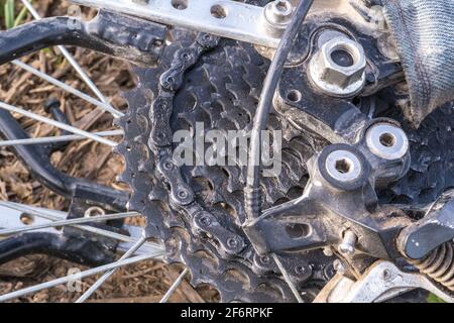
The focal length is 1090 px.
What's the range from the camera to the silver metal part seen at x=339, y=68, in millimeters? 401
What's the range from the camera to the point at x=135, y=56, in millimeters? 414
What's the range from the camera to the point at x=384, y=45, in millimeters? 424
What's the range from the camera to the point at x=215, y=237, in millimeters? 429
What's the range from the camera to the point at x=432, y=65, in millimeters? 413
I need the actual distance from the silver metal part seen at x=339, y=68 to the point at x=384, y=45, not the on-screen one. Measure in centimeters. 3.2
